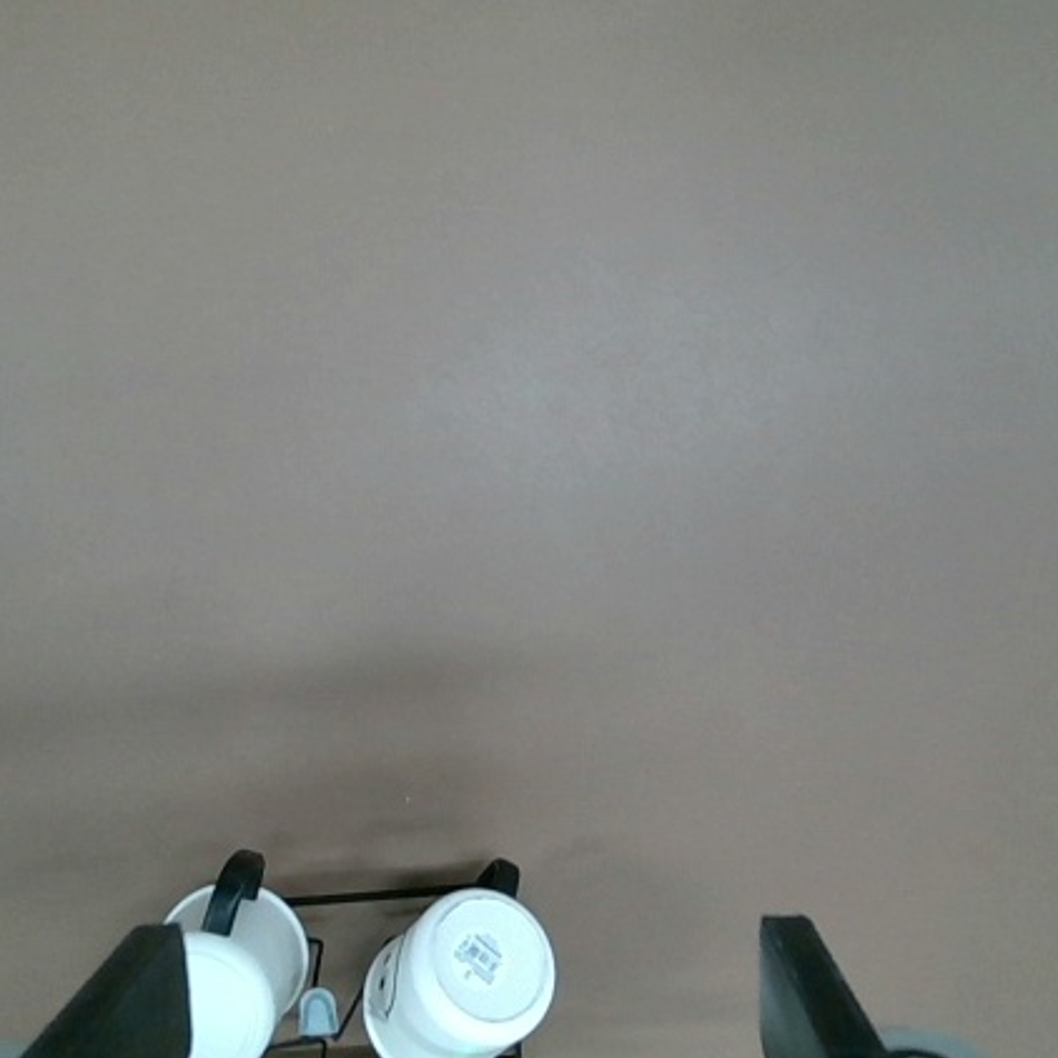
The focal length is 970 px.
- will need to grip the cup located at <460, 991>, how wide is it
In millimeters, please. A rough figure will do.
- 81 millimetres
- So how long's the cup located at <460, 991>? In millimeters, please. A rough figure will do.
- 125 millimetres
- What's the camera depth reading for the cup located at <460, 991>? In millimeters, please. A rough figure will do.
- 528 millimetres
